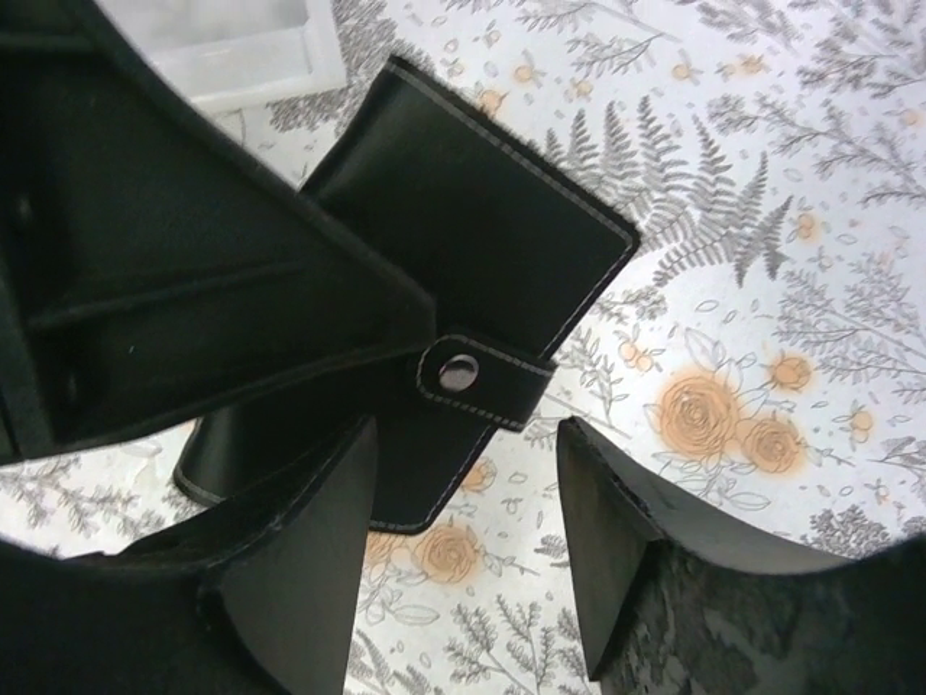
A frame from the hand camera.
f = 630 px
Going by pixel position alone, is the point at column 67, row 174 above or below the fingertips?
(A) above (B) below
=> A
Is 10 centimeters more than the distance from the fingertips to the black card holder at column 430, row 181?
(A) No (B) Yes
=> B
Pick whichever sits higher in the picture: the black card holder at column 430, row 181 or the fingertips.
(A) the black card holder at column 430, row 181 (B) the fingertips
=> A
